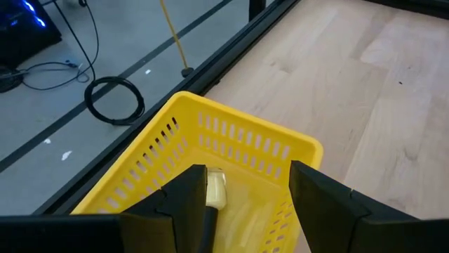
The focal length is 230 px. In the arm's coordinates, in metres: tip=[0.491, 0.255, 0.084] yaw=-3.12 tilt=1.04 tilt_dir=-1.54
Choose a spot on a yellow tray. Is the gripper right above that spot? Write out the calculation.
Yellow tray: at (238, 152)
Going straight down, the gripper lands at: (243, 221)
Gap right in the image ≈ -0.002 m
Gap up in the image ≈ 0.047 m
Image right, in the arm's axes = (cos(yaw), sin(yaw)) = (cos(-3.12), sin(-3.12)) = (-1.000, -0.022)
Image up, in the arm's axes = (-sin(yaw), cos(yaw)) = (0.022, -1.000)
Move = gap right × image right + gap up × image up = -0.002 × (-1.000, -0.022) + 0.047 × (0.022, -1.000) = (0.003, -0.047) m
New position = tip + move = (0.491, 0.255) + (0.003, -0.047) = (0.494, 0.208) m
Distance to move = √(0.003² + (-0.047)²) = 0.047 m
Lined up (within 0.02 m)? 0.047 ≥ 0.02, so no
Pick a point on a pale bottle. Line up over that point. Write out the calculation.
Pale bottle: at (215, 189)
Going straight down, the gripper lands at: (243, 221)
Gap right in the image ≈ -0.021 m
Gap up in the image ≈ 0.017 m
Image right, in the arm's axes = (cos(yaw), sin(yaw)) = (cos(-3.12), sin(-3.12)) = (-1.000, -0.022)
Image up, in the arm's axes = (-sin(yaw), cos(yaw)) = (0.022, -1.000)
Move = gap right × image right + gap up × image up = -0.021 × (-1.000, -0.022) + 0.017 × (0.022, -1.000) = (0.021, -0.017) m
New position = tip + move = (0.491, 0.255) + (0.021, -0.017) = (0.512, 0.238) m
Distance to move = √(0.021² + (-0.017)²) = 0.027 m
Already lined up (within 0.02 m)? 0.027 ≥ 0.02, so no
